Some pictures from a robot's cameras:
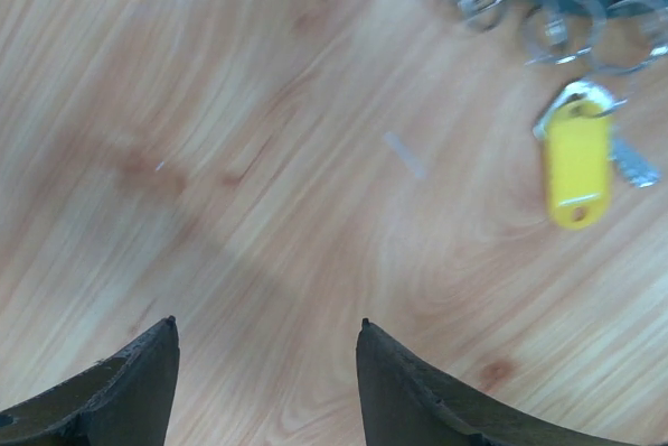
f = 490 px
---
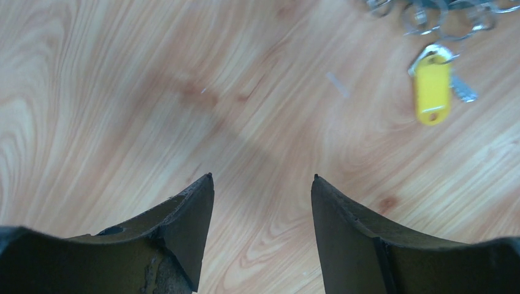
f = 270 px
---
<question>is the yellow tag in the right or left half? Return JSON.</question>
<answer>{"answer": "right"}</answer>
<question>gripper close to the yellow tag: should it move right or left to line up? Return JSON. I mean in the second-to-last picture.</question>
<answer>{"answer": "right"}</answer>
